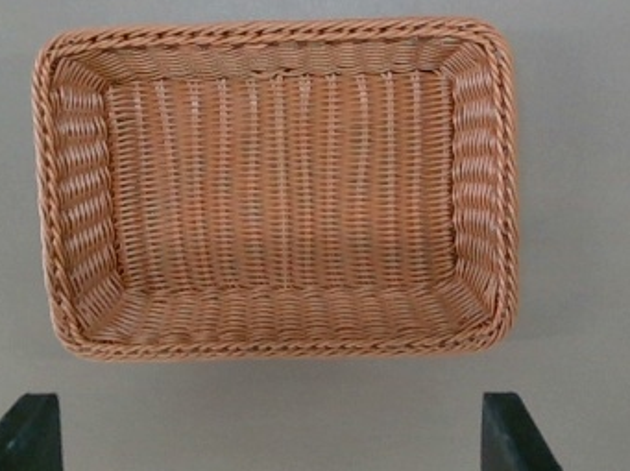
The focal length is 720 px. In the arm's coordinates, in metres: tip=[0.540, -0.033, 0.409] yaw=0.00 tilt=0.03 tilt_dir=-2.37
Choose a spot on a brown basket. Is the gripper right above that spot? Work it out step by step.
Brown basket: pixel (265, 187)
Going straight down, the gripper lands at: (317, 161)
Offset right in the picture ≈ -0.042 m
Offset up in the picture ≈ -0.021 m
Picture right, in the arm's axes = (cos(yaw), sin(yaw)) = (cos(0.00), sin(0.00)) = (1.000, 0.000)
Picture up, in the arm's axes = (-sin(yaw), cos(yaw)) = (0.000, 1.000)
Move = offset right × picture right + offset up × picture up = -0.042 × (1.000, 0.000) + (-0.021) × (0.000, 1.000) = (-0.042, -0.021) m
Goal = tip + move = (0.540, -0.033) + (-0.042, -0.021) = (0.498, -0.054) m
Distance to move = √((-0.042)² + (-0.021)²) = 0.047 m
Lined up (within 0.02 m)? 0.047 ≥ 0.02, so no
